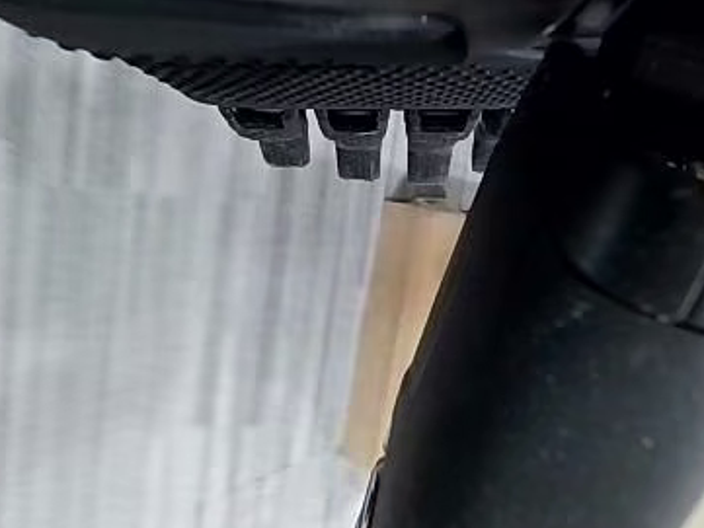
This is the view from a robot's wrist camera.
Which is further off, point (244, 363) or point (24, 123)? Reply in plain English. Point (244, 363).
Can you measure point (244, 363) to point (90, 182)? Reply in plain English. Close to 15.8 in.
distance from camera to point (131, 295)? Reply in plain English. Roughly 31.2 in from the viewpoint.
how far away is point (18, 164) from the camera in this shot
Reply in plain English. The depth is 25.3 in.
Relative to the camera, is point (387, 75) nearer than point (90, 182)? yep
